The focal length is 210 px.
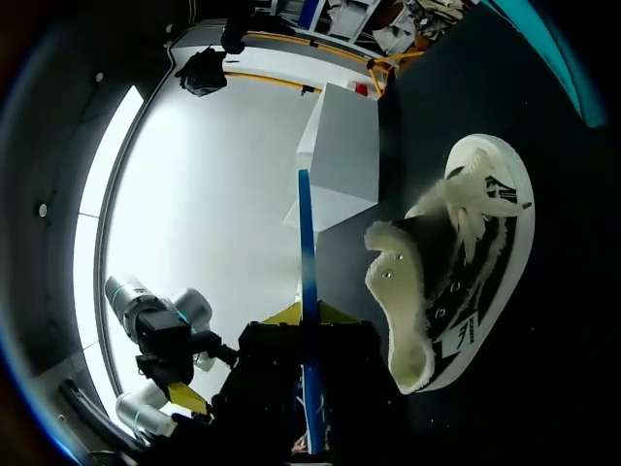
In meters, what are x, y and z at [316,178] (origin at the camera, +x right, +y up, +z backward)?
(0.008, 0.092, -0.349)

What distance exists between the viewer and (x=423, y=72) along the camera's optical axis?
24.7 centimetres

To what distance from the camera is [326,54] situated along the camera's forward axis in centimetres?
147.3

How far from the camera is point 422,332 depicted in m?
0.101

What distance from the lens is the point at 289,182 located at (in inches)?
61.87

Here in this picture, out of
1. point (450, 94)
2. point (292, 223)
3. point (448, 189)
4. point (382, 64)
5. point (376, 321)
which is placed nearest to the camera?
point (448, 189)

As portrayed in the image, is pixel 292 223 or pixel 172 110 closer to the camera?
pixel 292 223

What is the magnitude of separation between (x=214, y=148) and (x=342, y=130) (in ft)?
4.760

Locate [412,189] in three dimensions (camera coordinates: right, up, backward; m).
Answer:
(0.152, 0.062, -0.279)

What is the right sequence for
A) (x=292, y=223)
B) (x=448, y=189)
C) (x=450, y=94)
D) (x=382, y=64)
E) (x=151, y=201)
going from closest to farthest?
(x=448, y=189)
(x=450, y=94)
(x=292, y=223)
(x=151, y=201)
(x=382, y=64)

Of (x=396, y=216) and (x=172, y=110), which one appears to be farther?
(x=172, y=110)

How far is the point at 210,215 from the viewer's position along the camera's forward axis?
1.450 metres

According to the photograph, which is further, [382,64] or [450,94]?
[382,64]

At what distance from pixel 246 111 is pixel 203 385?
2.502m

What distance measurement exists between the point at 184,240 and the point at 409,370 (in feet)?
5.469

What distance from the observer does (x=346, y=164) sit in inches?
14.57

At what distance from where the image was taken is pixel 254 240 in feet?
4.993

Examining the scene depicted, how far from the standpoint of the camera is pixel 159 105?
136.8 cm

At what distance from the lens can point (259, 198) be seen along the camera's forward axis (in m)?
1.529

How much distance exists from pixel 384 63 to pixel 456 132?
2.089m

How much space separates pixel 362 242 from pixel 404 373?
0.932 ft

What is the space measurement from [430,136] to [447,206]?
0.658ft

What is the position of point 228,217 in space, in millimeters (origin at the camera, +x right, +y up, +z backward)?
(-639, 101, -1481)
